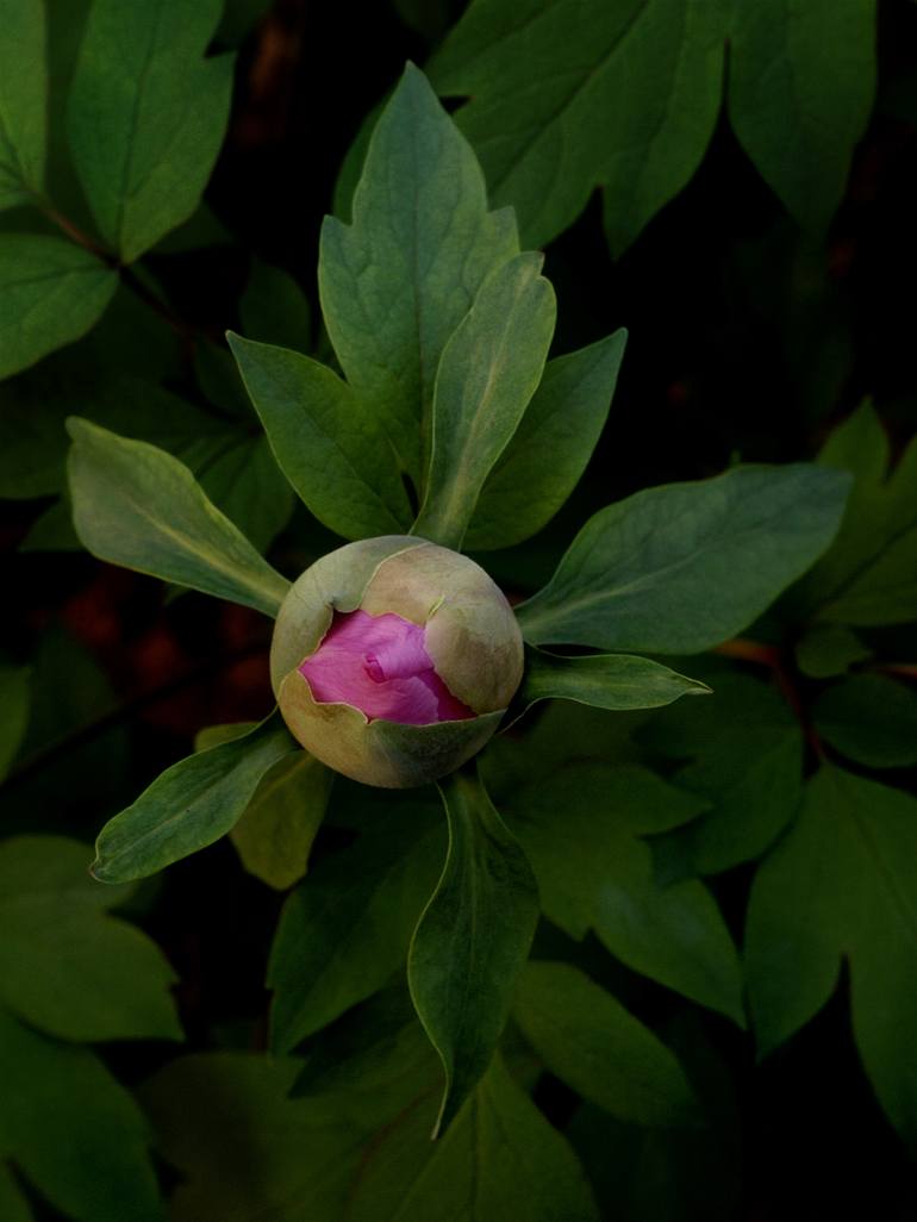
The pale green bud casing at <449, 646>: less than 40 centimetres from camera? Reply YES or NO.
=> YES
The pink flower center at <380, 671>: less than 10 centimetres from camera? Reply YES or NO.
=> NO
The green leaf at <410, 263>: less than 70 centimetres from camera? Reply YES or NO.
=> YES
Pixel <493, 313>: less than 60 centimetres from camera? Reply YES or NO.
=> YES
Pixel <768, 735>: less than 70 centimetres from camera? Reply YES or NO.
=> YES
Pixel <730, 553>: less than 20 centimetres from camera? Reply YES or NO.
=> NO
